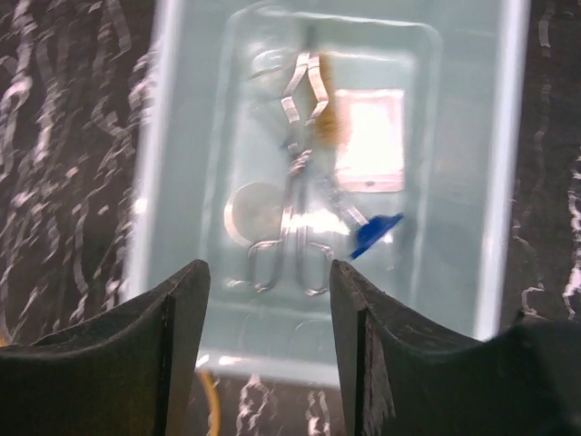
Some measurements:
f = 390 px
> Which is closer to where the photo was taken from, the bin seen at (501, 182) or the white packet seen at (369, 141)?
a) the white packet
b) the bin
b
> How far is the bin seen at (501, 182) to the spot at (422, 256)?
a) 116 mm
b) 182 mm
a
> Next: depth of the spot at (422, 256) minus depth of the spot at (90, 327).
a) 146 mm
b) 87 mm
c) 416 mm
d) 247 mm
d
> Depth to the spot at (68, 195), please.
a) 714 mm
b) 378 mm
b
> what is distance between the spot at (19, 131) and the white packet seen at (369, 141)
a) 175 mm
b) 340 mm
b
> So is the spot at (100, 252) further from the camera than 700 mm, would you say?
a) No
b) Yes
a
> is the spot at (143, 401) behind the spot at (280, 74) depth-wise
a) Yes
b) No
b
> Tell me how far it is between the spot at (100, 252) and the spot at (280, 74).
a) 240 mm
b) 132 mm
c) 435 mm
a
